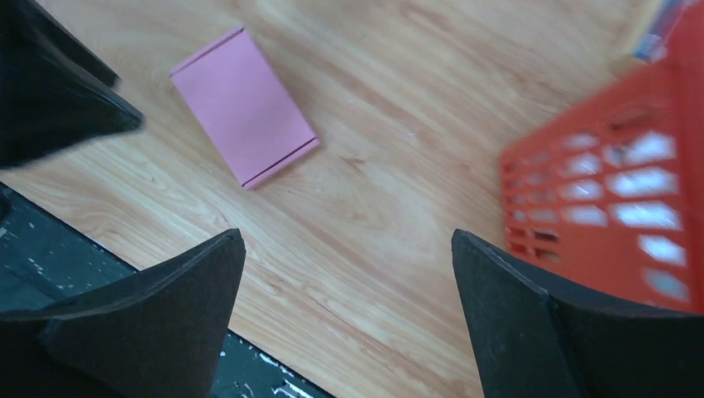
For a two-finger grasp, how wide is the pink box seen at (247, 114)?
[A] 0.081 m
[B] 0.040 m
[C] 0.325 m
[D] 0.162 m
[A] 0.081 m
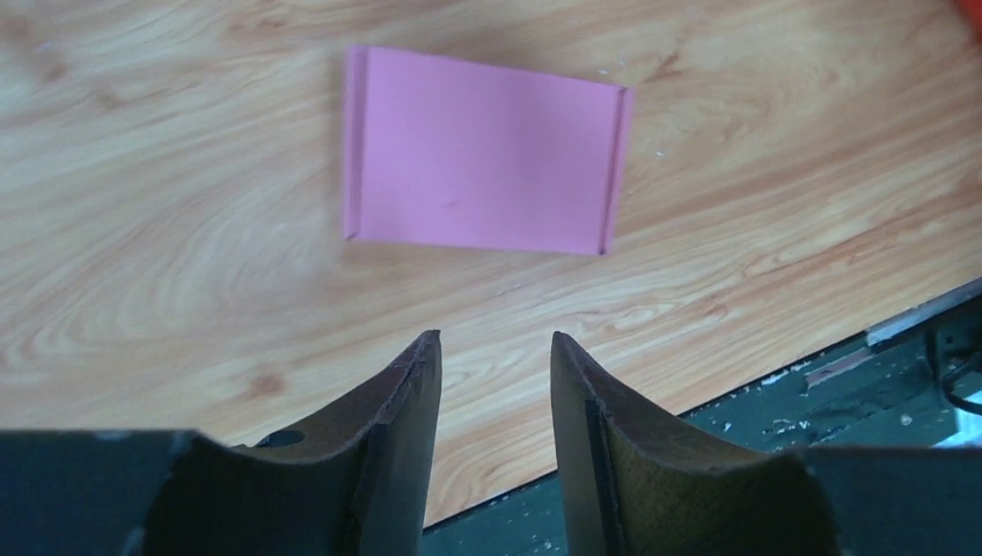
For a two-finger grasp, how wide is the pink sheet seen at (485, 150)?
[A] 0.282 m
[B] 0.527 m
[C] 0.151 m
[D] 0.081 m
[D] 0.081 m
